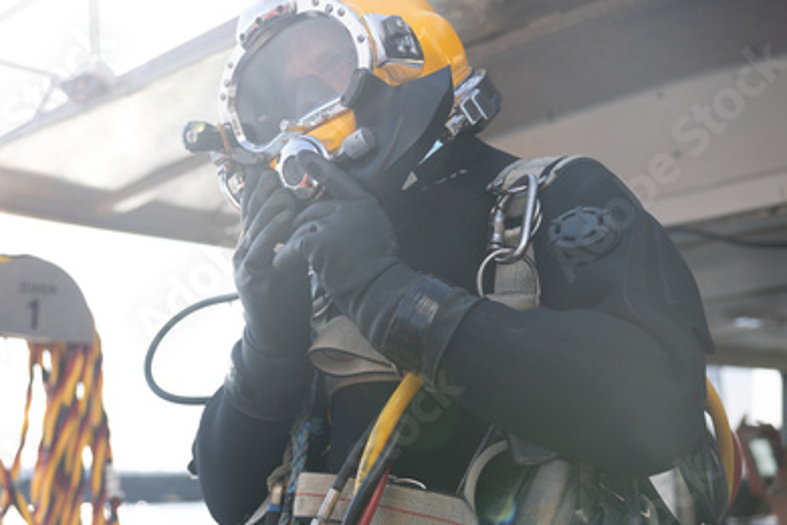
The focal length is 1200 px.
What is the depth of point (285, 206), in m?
1.503
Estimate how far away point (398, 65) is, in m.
1.576
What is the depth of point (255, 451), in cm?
164.9
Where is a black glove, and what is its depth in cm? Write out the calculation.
Location: (269, 305)
Endpoints: (265, 170), (273, 416)
Size in pixels = √((273 − 265)² + (416 − 170)²) = 246 px
Physical size ≈ 31.9 cm
Distance = focal length × physical size / size in pixels = 1200 × 31.9 / 246 = 155.6 cm
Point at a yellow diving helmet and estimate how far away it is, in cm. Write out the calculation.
Location: (348, 77)
Endpoints: (227, 63), (497, 95)
Size in pixels = √((497 − 227)² + (95 − 63)²) = 272 px
Physical size ≈ 36.9 cm
Distance = focal length × physical size / size in pixels = 1200 × 36.9 / 272 = 162.8 cm
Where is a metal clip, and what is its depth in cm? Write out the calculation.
Location: (525, 221)
Endpoints: (499, 261), (531, 174)
Size in pixels = √((531 − 499)² + (261 − 174)²) = 93 px
Physical size ≈ 11.1 cm
Distance = focal length × physical size / size in pixels = 1200 × 11.1 / 93 = 143.2 cm
